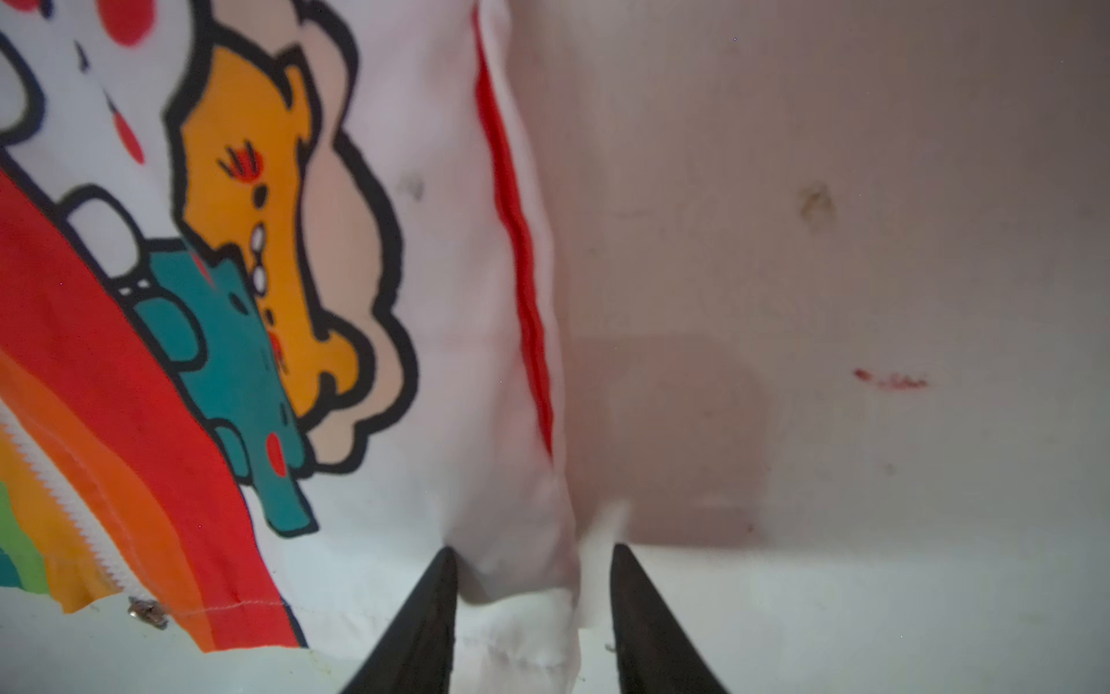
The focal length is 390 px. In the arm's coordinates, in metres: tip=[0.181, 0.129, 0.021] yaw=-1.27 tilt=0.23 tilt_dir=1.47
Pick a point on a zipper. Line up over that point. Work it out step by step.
Zipper: at (110, 560)
Spot straight below the gripper: (541, 568)
Gap right in the picture ≈ -0.181 m
Gap up in the picture ≈ -0.053 m, ignoring height (the point only appears above the landing spot because of the viewpoint)
Picture right, in the arm's axes = (cos(yaw), sin(yaw)) = (cos(-1.27), sin(-1.27)) = (0.296, -0.955)
Picture up, in the arm's axes = (-sin(yaw), cos(yaw)) = (0.955, 0.296)
Move = gap right · picture right + gap up · picture up = -0.181 · (0.296, -0.955) + (-0.053) · (0.955, 0.296) = (-0.104, 0.157) m
Target = tip + move = (0.181, 0.129) + (-0.104, 0.157) = (0.077, 0.286) m
Distance to move = √((-0.104)² + 0.157²) = 0.188 m
Already lined up (within 0.02 m)? 0.188 ≥ 0.02, so no
